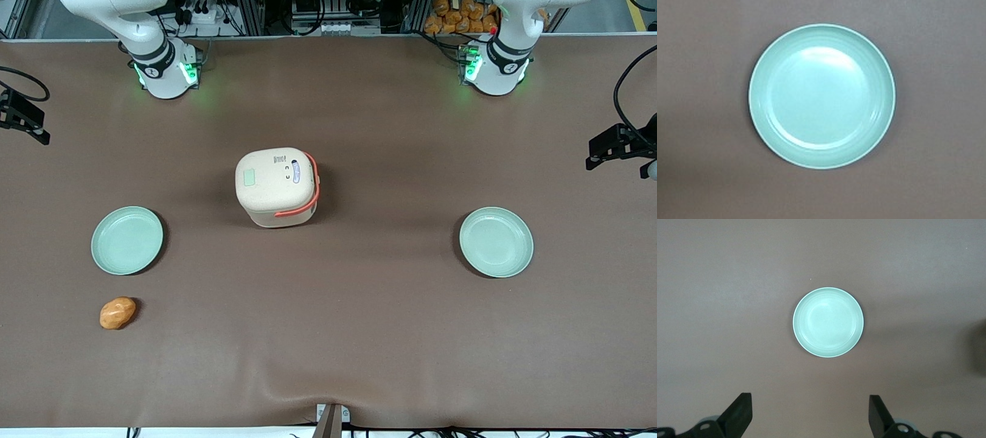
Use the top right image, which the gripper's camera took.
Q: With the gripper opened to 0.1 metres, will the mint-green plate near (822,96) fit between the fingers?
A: No
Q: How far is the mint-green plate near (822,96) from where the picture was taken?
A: 24.5 inches
